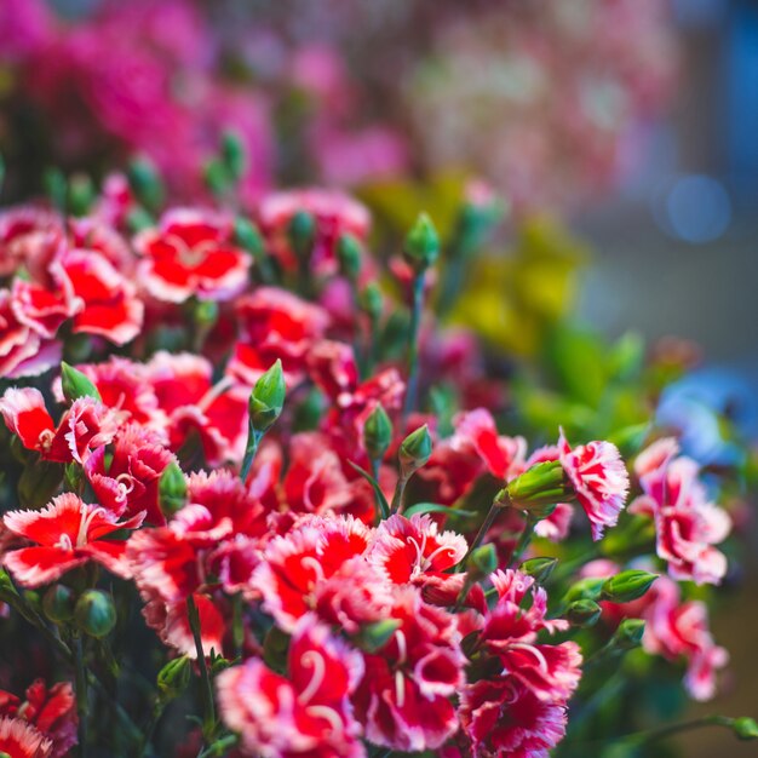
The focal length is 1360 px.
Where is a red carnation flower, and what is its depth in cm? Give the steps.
Location: (412, 678)
Edge pixels: (400, 750), (417, 591)
Apparent span = sqrt((417 - 400)^2 + (750 - 591)^2) = 160 px
Real span: about 4.6 cm
Depth = focal length * real span / apparent span = 1360 * 4.6 / 160 = 39.1 cm
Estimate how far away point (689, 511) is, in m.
0.47
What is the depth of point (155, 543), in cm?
40.0
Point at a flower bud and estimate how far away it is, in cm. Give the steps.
Location: (268, 398)
Edge pixels: (258, 432), (279, 360)
Apparent span = sqrt((279 - 258)^2 + (432 - 360)^2) = 75 px
Real span: about 2.5 cm
Depth = focal length * real span / apparent span = 1360 * 2.5 / 75 = 45.3 cm
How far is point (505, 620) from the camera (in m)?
0.41
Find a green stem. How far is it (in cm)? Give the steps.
Location: (660, 731)
Edge pixels: (567, 746), (733, 719)
Apparent span = sqrt((733 - 567)^2 + (746 - 719)^2) = 168 px
Real span: about 6.7 cm
Depth = focal length * real span / apparent span = 1360 * 6.7 / 168 = 54.2 cm
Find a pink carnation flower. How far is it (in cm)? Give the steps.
Location: (596, 481)
Edge pixels: (562, 432), (613, 526)
Apparent span = sqrt((613 - 562)^2 + (526 - 432)^2) = 107 px
Real span: about 3.3 cm
Depth = focal length * real span / apparent span = 1360 * 3.3 / 107 = 41.9 cm
